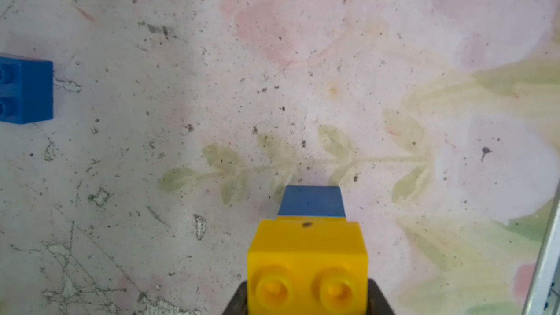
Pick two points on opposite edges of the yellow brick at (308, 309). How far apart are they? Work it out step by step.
Physical span ≈ 3.0 cm
Edge pixels: (248, 309), (365, 309)
Apparent span = 365 - 248 = 117 px
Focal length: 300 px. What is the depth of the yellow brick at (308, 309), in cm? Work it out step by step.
Distance = focal length * physical span / apparent span = 300 * 3.0 / 117 = 7.7 cm
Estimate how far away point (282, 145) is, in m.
0.171
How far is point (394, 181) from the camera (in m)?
0.172
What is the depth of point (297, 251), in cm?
7.7
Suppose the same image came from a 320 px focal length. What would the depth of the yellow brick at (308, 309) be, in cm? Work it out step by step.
Distance = focal length * physical span / apparent span = 320 * 3.0 / 117 = 8.2 cm
